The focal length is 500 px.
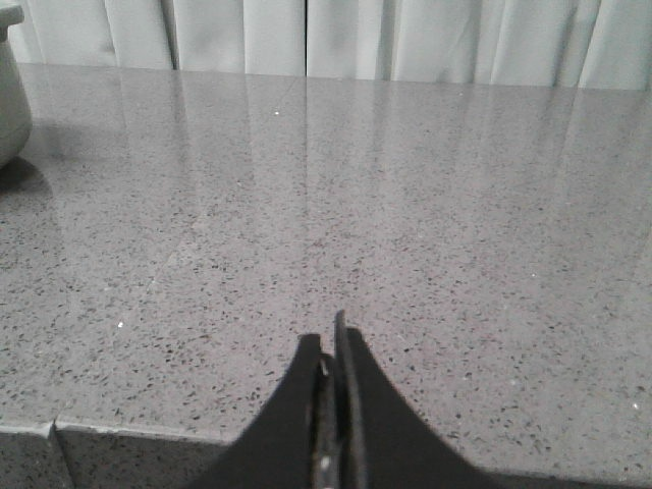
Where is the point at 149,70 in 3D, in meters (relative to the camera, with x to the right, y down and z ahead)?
(-0.260, -0.243, 0.757)

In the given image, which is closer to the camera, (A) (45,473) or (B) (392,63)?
(A) (45,473)

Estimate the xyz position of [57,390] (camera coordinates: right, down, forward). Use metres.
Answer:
(-0.108, 0.064, 0.206)

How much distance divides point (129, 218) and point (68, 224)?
37mm

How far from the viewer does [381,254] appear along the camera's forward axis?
30.5 centimetres

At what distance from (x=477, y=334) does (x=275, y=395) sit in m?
0.177

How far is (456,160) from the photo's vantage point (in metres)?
0.454

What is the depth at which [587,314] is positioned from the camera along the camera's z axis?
25.8 centimetres

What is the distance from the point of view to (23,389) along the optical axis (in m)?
0.206

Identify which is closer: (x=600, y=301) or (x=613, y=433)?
(x=613, y=433)

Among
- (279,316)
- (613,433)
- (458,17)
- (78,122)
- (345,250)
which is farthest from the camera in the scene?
(458,17)

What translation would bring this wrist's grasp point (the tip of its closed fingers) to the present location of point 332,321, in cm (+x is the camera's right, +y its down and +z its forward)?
(0.2, 1.2, 13.1)

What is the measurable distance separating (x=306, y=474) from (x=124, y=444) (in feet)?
0.505

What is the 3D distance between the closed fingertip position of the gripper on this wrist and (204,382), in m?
0.112

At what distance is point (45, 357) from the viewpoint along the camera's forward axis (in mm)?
222

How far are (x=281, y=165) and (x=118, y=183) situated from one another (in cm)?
13.1

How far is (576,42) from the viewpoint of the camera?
2.318ft

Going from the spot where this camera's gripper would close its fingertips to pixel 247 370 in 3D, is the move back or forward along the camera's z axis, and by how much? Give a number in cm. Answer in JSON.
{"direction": "forward", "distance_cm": 10.1}

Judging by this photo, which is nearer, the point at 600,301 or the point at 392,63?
the point at 600,301

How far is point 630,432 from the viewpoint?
19.4cm

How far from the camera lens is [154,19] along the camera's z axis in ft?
2.403

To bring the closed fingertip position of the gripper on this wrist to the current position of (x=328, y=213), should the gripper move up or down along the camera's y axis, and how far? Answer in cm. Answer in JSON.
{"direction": "up", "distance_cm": 4.6}

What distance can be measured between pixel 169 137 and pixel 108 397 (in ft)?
1.095

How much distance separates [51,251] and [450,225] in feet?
0.825

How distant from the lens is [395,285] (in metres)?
0.276

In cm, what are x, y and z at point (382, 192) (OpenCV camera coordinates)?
(4.6, -3.2, 38.8)

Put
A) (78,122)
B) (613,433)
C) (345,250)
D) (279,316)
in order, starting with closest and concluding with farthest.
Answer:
1. (613,433)
2. (279,316)
3. (345,250)
4. (78,122)
